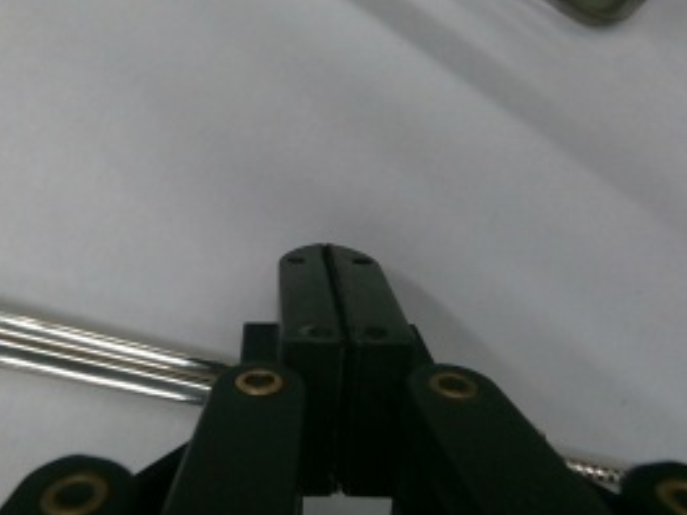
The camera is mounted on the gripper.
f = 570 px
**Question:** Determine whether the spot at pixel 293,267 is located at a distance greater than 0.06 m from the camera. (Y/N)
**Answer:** Y

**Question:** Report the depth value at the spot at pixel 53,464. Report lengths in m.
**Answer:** Looks like 0.056 m.

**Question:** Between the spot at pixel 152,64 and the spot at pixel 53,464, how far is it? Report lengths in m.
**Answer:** I'd say 0.091 m.

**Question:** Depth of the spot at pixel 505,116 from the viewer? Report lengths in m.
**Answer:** Somewhere near 0.130 m.

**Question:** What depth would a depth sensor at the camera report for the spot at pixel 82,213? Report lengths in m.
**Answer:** It's about 0.109 m away.

